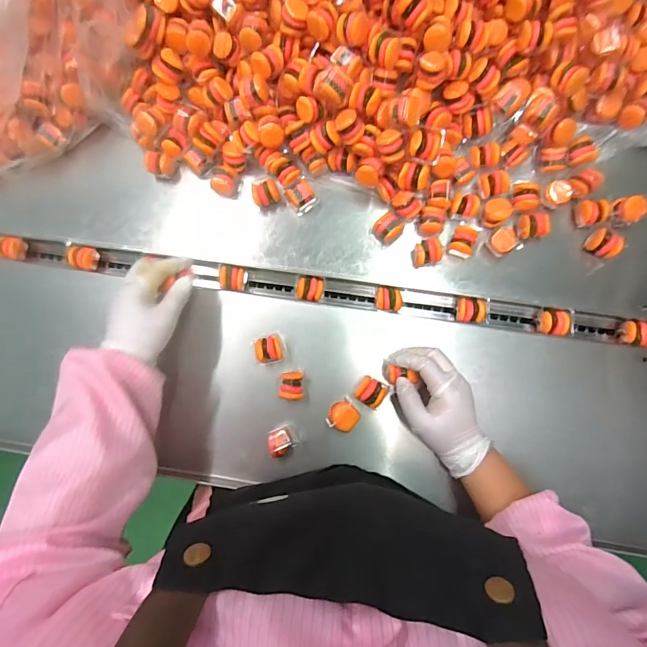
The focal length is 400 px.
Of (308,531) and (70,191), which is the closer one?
(308,531)

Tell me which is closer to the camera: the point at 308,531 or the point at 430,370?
the point at 308,531

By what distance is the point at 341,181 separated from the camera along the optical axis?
0.516m

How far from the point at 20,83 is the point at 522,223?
621mm

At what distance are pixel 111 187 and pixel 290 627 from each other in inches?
23.83

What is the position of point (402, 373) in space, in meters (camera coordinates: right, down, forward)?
(0.089, 0.056, 0.455)

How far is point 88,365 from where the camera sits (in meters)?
0.377

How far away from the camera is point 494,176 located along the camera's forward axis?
1.617ft

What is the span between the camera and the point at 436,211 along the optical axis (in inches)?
19.58

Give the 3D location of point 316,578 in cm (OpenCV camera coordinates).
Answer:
(-0.4, 14.5, 23.1)

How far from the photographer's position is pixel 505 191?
0.500 meters

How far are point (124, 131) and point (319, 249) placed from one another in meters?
0.312

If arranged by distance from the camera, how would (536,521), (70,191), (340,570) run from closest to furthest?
(340,570) → (536,521) → (70,191)

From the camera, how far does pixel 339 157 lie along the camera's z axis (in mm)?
497

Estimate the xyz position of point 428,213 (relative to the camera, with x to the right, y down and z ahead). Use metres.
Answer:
(0.130, -0.136, 0.501)

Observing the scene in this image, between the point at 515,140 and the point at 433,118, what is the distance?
0.105 m

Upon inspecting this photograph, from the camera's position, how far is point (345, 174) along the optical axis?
0.517 meters

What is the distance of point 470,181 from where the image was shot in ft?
1.678

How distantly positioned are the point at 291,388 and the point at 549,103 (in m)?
0.432

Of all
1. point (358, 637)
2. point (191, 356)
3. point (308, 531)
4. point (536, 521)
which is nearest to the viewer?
point (358, 637)

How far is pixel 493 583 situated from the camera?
236 mm

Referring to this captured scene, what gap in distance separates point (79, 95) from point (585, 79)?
609 mm

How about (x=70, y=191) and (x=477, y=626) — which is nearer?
(x=477, y=626)
